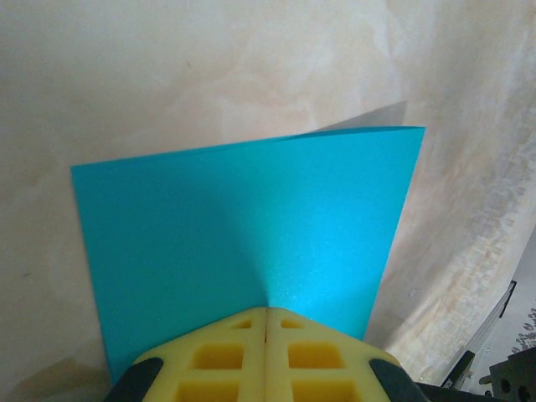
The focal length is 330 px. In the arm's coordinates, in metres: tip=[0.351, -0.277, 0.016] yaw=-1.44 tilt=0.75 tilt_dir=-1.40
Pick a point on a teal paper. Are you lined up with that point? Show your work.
Teal paper: pixel (199, 236)
Going straight down, the gripper lands at: (262, 321)
Offset right in the image: about -0.018 m
Offset up in the image: about 0.036 m
Image right, in the arm's axes = (cos(yaw), sin(yaw)) = (cos(-1.44), sin(-1.44)) = (0.130, -0.991)
Image up, in the arm's axes = (-sin(yaw), cos(yaw)) = (0.991, 0.130)
Move = offset right * image right + offset up * image up = -0.018 * (0.130, -0.991) + 0.036 * (0.991, 0.130) = (0.033, 0.023) m
Goal = tip + move = (0.351, -0.277) + (0.033, 0.023) = (0.384, -0.254) m
Length of the move = sqrt(0.033^2 + 0.023^2) = 0.040 m
Lined up (within 0.02 m)? 0.040 >= 0.02, so no
